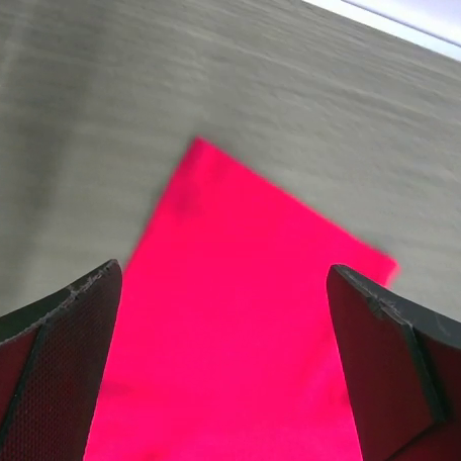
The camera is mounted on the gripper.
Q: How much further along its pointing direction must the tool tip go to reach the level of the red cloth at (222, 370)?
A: 0.4 inches.
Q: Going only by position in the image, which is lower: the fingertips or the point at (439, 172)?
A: The fingertips.
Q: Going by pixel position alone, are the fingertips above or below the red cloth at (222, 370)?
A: Above.
